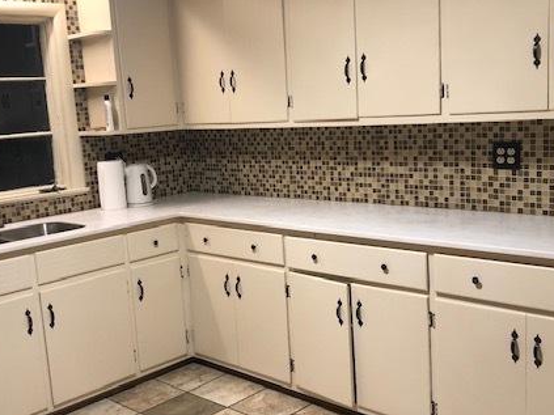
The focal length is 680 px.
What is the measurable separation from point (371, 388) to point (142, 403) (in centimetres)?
118

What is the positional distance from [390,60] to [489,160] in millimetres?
631

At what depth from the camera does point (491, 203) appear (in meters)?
3.15

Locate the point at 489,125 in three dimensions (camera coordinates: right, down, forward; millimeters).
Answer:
(946, -367, 3102)

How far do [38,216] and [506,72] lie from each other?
2530 millimetres

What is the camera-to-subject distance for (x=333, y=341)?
121 inches

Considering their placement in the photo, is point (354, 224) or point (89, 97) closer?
point (354, 224)

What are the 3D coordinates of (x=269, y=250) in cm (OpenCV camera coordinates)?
(-4, 21, 329)

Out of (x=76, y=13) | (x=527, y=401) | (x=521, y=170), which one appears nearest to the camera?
(x=527, y=401)

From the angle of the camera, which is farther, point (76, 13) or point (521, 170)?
point (76, 13)

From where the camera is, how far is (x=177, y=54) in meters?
4.08

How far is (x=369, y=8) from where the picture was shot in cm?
313

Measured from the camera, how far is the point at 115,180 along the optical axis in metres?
3.94

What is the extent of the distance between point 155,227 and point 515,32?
1.97 m

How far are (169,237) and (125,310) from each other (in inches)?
18.1

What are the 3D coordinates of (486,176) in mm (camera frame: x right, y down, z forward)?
(951, -142, 3148)

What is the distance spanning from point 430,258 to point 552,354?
1.81ft

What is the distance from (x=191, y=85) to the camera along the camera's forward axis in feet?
13.2

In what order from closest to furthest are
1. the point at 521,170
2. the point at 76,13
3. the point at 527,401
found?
the point at 527,401, the point at 521,170, the point at 76,13

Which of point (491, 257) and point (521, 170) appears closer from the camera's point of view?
point (491, 257)

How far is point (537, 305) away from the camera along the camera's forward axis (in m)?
2.37

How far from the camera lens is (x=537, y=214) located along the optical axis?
3.00 meters

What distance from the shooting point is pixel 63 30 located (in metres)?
3.85
